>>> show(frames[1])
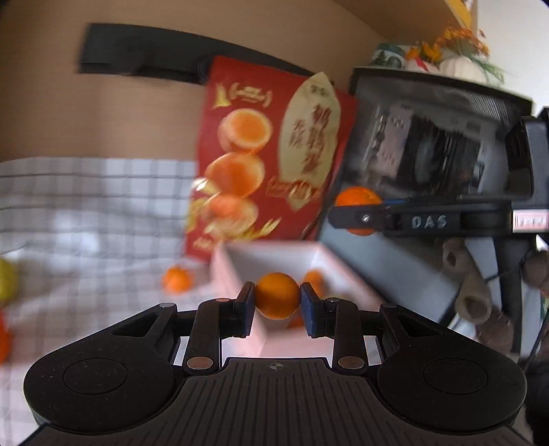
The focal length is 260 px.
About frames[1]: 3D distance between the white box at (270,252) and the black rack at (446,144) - 38.6 cm
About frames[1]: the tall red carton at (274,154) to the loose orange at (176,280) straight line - 24.1 cm
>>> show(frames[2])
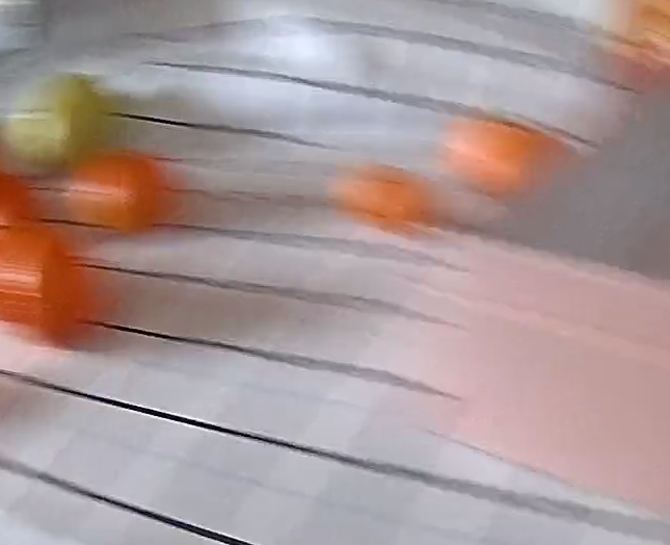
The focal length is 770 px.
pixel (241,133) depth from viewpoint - 47.7 cm
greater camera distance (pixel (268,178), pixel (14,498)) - pixel (268,178)
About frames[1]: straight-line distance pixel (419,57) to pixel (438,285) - 48.5 cm
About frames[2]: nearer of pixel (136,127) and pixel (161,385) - pixel (161,385)
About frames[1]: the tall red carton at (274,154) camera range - 39.5 cm
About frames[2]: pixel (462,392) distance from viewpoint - 21.0 cm
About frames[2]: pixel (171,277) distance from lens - 34.2 cm
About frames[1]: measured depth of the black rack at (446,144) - 38.8 cm
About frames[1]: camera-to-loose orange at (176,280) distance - 34.1 cm
